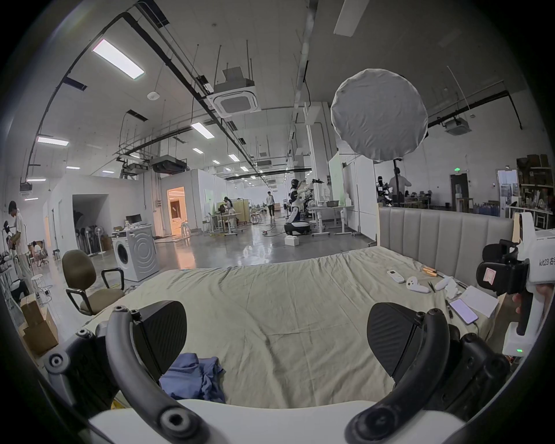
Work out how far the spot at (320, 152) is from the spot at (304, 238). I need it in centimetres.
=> About 351.8 centimetres.
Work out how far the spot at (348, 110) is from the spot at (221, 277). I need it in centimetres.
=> About 160.8 centimetres.
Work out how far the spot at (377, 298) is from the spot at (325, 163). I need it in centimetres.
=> About 581.3 centimetres.
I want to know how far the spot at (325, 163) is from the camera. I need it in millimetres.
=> 5671 millimetres from the camera.
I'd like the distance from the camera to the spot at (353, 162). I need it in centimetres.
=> I'd estimate 338.8 centimetres.
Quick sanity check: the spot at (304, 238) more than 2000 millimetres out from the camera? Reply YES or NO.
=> YES.
